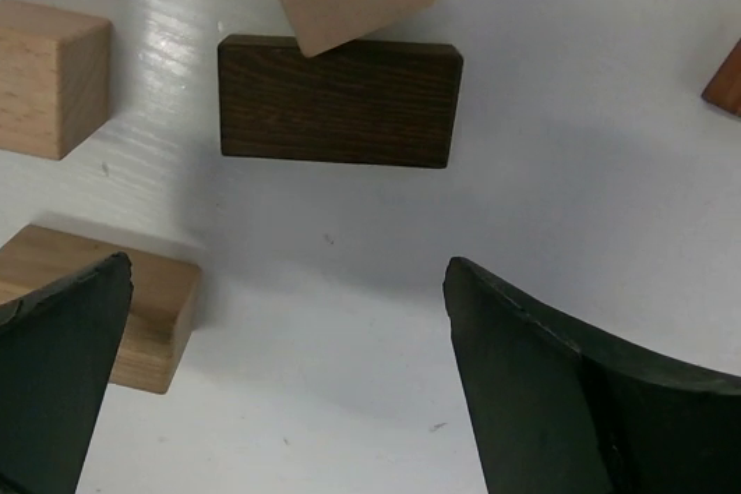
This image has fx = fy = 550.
Which of the dark brown wood block at (370,101) or the tan block at (23,66) does not have the other one to its right, from the camera's view?
the dark brown wood block
Does a tool sliding straight from the dark brown wood block at (370,101) to the tan block at (23,66) move toward the image's left edge?
yes
